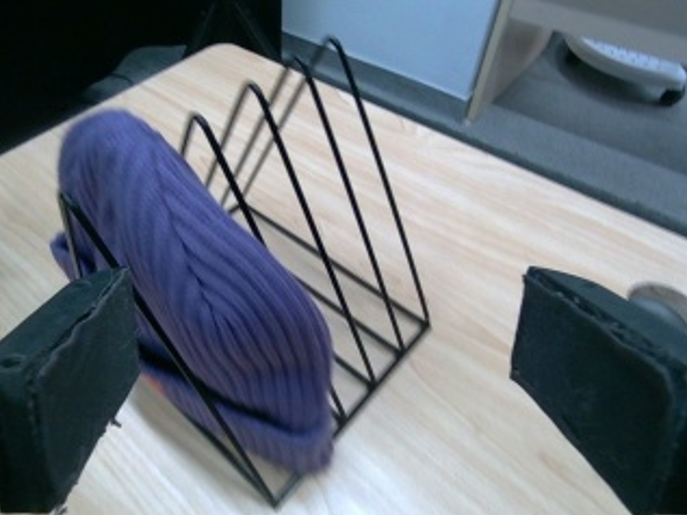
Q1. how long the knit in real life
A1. 19.9 centimetres

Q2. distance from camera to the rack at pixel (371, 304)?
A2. 34.5 centimetres

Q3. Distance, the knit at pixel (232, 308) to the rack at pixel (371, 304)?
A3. 18.4 centimetres

